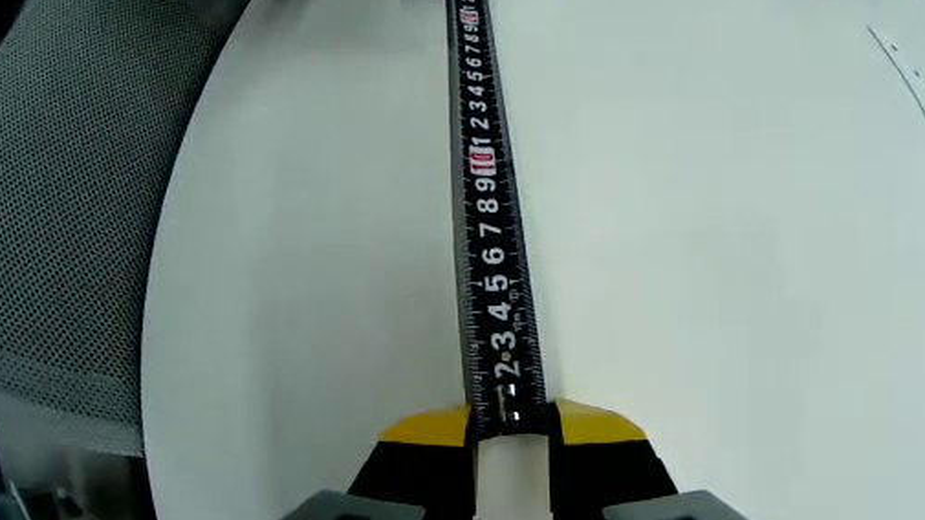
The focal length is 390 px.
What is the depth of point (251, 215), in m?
0.164
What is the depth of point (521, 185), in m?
0.160
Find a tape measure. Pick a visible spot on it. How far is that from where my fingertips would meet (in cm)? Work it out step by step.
Where the fingertips would meet: pixel (513, 400), depth ~ 12.5 cm
Tape measure: pixel (497, 312), depth ~ 12.6 cm
Ahead = object depth - fingertip depth = 12.6 - 12.5 = 0.1 cm
Right of the fingertips ~ -0.6 cm
Down from the fingertips ~ -3.2 cm
Total distance = sqrt(ahead**2 + right**2 + down**2) = sqrt(0.1**2 + (-0.6)**2 + (-3.2)**2) = 3.3 cm
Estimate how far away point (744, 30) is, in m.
0.197
